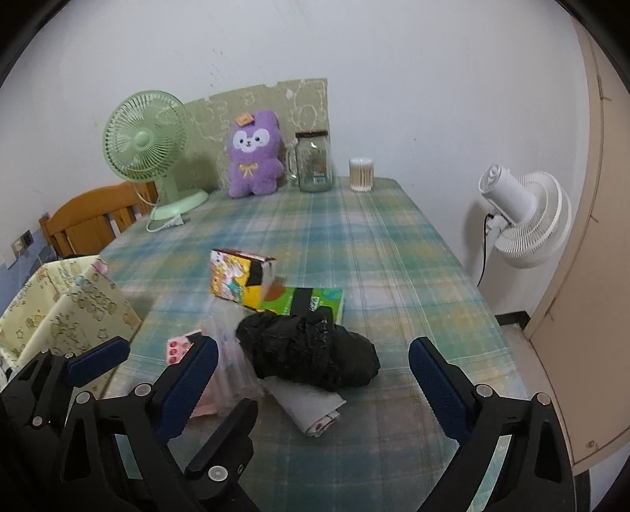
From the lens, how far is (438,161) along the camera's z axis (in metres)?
0.565

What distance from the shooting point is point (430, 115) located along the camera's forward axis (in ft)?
1.614

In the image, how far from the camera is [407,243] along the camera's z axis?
12.82 inches

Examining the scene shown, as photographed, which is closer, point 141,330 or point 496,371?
point 496,371

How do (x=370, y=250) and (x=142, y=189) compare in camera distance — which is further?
(x=142, y=189)

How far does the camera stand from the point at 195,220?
471 millimetres

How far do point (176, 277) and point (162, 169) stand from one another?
0.310m

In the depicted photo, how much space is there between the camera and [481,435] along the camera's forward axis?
0.043 meters

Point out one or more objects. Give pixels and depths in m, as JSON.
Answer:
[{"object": "green tissue pack", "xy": [301, 301], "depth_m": 0.216}]

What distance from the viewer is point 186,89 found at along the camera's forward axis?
1.509ft

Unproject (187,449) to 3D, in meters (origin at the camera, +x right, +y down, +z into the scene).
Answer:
(-0.093, 0.132, 0.126)

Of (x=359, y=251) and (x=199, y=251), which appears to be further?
(x=199, y=251)

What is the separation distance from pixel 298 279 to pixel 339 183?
379mm

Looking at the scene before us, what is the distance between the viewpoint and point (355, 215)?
0.414m

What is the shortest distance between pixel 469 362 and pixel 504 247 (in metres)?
0.508

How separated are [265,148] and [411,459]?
0.589 metres

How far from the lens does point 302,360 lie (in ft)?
0.487

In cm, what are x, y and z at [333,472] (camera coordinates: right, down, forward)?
(1.3, 12.9, 11.6)
